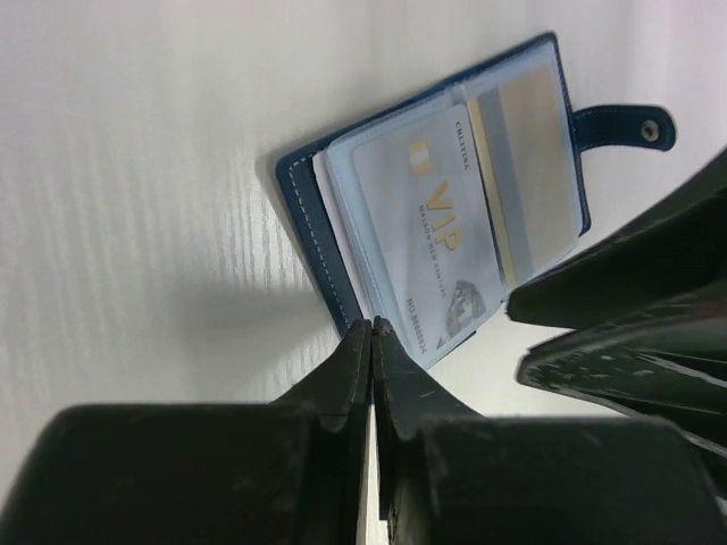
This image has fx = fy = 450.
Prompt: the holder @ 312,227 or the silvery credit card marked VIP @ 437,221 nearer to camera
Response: the holder

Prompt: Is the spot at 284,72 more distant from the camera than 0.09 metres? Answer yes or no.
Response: yes

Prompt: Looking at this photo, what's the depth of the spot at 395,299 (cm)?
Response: 17.2 centimetres

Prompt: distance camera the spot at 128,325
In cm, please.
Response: 12.4 centimetres

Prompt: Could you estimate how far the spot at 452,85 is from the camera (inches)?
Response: 7.0 inches

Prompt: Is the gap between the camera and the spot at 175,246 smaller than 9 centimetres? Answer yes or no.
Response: no

